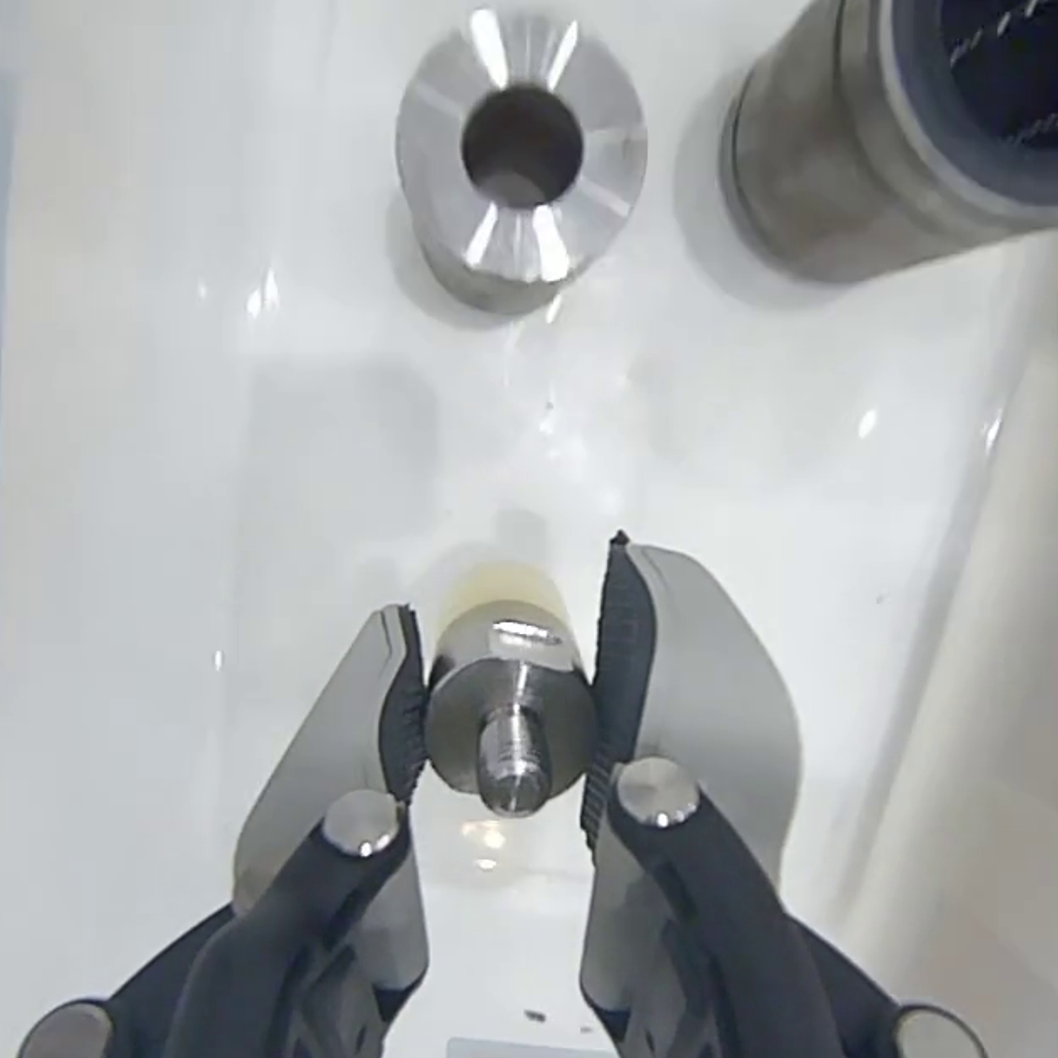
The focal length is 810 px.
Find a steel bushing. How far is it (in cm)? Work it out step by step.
Pixel: (517, 169)
Edge pixels: (420, 63), (605, 247)
Span in the image = √((605 - 420)² + (247 - 63)²) = 261 px
Real span ≈ 3.8 cm
Distance = focal length × real span / span in the image = 810 × 3.8 / 261 = 11.8 cm
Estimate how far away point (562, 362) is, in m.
0.176
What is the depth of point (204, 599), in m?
0.184
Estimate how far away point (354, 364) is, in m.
0.173
